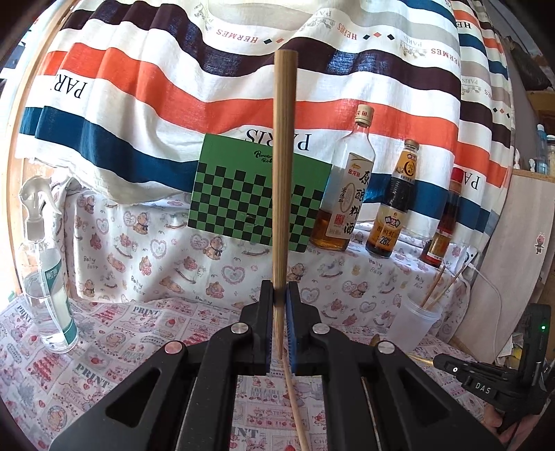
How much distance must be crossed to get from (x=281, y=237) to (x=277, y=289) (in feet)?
0.12

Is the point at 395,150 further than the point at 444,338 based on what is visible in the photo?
No

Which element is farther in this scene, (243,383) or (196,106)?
(196,106)

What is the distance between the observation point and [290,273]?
0.33 m

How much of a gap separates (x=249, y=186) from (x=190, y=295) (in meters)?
0.21

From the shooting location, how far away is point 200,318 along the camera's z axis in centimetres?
30.9

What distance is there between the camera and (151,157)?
0.28 meters

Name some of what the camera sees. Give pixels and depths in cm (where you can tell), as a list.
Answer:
- wooden chopstick (282, 173): 7.0 cm
- green checked box (256, 198): 27.6 cm
- spray bottle (49, 277)
- big striped cloth (173, 86): 26.8 cm

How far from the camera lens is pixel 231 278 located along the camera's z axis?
326 millimetres

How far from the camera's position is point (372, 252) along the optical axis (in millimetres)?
394

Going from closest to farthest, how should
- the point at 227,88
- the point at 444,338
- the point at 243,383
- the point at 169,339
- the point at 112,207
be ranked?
1. the point at 243,383
2. the point at 169,339
3. the point at 112,207
4. the point at 227,88
5. the point at 444,338

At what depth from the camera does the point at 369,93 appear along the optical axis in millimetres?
310

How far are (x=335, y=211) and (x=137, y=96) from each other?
1.223ft

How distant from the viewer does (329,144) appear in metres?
0.36

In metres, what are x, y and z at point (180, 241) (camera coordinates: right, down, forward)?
(-0.146, 0.016, 0.304)

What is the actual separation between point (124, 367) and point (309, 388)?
0.24m

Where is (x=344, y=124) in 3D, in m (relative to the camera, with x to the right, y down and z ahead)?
(0.123, -0.194, 0.338)

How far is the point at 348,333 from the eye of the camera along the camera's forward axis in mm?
362
